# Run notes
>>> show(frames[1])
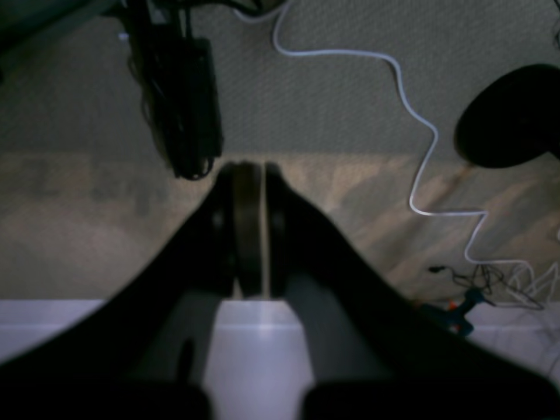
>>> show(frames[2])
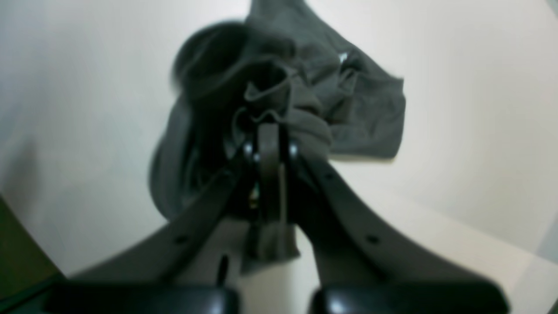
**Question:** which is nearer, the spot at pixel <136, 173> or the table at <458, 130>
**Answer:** That's the spot at pixel <136, 173>.

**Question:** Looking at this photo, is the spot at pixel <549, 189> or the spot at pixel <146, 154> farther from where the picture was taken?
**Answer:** The spot at pixel <549, 189> is the farther one.

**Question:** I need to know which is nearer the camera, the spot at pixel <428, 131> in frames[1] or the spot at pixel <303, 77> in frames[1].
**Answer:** The spot at pixel <303, 77> in frames[1] is closer to the camera.

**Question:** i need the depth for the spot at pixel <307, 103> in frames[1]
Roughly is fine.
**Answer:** That's 241 mm.

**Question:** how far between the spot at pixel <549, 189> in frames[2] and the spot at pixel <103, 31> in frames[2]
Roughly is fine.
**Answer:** ~525 mm

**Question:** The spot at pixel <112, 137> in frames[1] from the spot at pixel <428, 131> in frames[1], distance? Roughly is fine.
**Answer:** Roughly 246 mm in a straight line.

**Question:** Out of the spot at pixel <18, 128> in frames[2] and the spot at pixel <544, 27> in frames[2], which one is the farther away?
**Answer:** The spot at pixel <544, 27> in frames[2] is further.

